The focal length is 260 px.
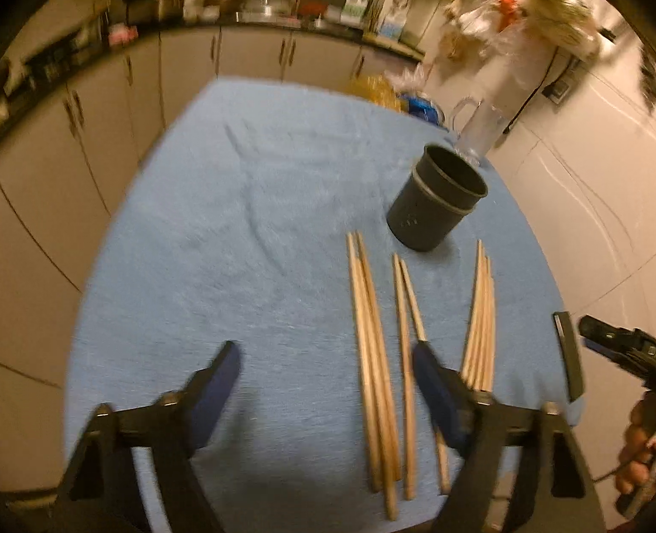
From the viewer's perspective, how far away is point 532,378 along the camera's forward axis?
8.94 inches

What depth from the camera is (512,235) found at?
14.88 inches

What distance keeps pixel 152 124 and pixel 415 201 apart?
1.564m

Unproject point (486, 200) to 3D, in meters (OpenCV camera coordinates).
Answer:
(0.293, -0.125, 0.411)

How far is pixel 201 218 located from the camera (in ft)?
0.746

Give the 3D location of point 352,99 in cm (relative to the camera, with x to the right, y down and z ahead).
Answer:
(5.3, -37.0, 49.4)

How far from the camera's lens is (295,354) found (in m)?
0.185

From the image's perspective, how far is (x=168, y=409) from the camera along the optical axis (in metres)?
0.061

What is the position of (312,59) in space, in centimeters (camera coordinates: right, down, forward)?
(-7.8, -108.2, 104.7)

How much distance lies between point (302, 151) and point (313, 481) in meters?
0.358

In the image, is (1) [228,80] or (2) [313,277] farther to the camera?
(1) [228,80]

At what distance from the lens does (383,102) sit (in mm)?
673

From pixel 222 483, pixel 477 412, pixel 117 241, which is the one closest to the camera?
pixel 477 412

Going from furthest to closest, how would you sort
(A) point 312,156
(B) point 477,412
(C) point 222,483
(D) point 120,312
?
1. (A) point 312,156
2. (D) point 120,312
3. (C) point 222,483
4. (B) point 477,412

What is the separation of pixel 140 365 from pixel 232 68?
1.477 m

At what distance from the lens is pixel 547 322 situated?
0.953 feet

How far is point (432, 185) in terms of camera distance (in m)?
0.226

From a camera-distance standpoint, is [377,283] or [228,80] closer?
[377,283]

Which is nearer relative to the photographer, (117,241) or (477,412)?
(477,412)

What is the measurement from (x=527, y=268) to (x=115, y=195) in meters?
1.463

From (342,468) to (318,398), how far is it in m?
0.057

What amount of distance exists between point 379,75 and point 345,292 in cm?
143.6

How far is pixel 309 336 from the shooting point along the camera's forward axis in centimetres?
19.6
